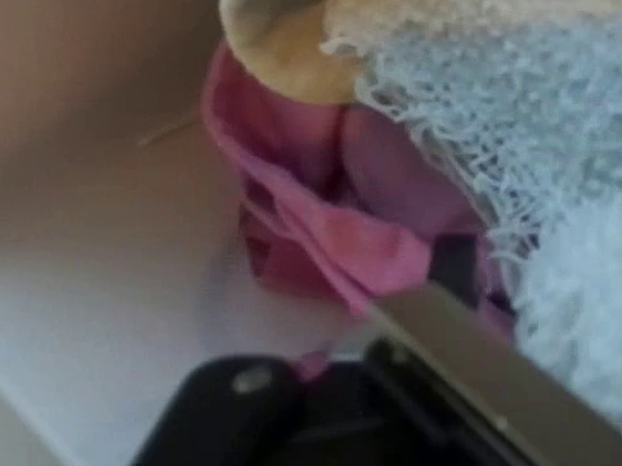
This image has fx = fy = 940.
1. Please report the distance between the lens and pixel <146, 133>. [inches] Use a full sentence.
Along the camera's viewing axis, pixel <146, 133> is 13.5 inches out.
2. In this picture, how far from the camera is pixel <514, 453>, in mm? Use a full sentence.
The estimated depth of pixel <514, 453> from the camera is 91 millimeters.
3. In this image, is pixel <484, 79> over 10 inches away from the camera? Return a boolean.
false
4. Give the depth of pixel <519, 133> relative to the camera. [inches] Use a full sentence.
The camera sees pixel <519, 133> at a depth of 5.6 inches.
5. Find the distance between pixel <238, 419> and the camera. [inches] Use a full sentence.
The camera sees pixel <238, 419> at a depth of 4.2 inches.
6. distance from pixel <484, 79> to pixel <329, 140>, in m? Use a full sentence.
The segment joining pixel <484, 79> and pixel <329, 140> has a length of 0.094 meters.
